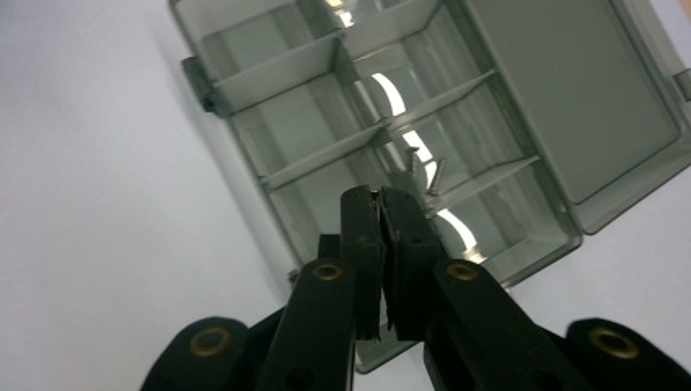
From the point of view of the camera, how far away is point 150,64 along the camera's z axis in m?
0.196

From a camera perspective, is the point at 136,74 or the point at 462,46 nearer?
the point at 136,74

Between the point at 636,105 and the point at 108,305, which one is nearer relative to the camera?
the point at 108,305

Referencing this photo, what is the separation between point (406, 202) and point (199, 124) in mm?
149

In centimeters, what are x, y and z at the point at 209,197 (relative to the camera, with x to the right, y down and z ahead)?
(-7.4, 0.2, 19.4)

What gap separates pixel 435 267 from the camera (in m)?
0.071

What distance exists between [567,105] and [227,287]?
0.231 metres

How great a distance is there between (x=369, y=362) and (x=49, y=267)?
169 millimetres

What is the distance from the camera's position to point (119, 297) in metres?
0.185

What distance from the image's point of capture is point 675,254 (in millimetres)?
225

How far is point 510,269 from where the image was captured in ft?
0.564

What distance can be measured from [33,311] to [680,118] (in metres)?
0.393

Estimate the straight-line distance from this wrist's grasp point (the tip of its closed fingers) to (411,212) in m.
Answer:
0.028

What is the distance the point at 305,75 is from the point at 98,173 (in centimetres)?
12.3

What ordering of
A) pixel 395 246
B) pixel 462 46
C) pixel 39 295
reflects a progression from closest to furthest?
pixel 395 246 → pixel 39 295 → pixel 462 46

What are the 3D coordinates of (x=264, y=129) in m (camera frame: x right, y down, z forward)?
(-0.045, -0.037, 0.200)

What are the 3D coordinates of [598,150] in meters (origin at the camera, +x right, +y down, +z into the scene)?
(0.158, -0.028, 0.219)

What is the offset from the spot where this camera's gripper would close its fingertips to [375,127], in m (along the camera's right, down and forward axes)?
(0.005, -0.038, 0.053)

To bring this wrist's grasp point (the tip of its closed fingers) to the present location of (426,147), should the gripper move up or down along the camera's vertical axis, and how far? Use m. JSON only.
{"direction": "up", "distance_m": 0.035}

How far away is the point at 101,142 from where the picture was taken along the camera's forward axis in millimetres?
190

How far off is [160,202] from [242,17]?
115 mm

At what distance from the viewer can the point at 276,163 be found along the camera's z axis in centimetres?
19.9

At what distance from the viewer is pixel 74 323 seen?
181 mm

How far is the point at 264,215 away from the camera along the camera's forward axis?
0.647 ft

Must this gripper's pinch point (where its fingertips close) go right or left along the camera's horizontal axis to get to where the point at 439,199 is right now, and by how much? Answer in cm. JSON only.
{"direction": "right", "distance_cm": 4.5}

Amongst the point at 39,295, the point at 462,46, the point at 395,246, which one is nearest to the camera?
the point at 395,246
